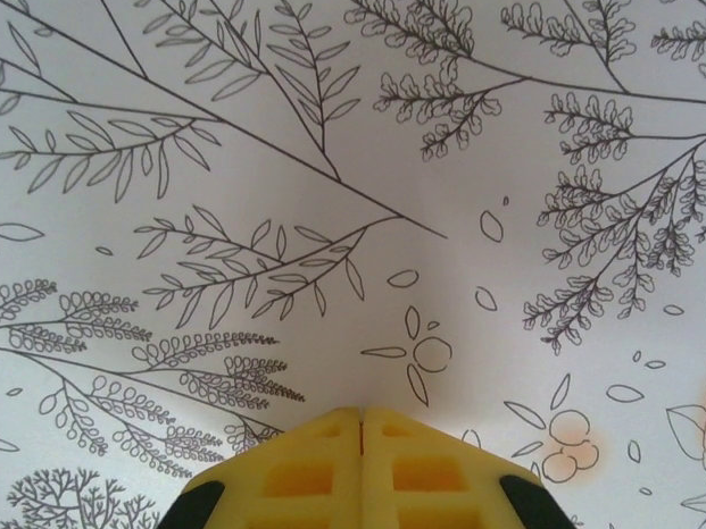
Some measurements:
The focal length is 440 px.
how far away is the spot at (x=214, y=456) from the camera in this shot
a: 9.4 centimeters
b: 20.7 centimeters
c: 45.3 centimeters
a
Are the camera and the spot at (x=641, y=451) separated by more than 5.3 centimeters?
a: Yes
b: No
a
Can you tell if the spot at (x=619, y=70) is more than 20 centimeters away from the camera?
a: Yes
b: No
b
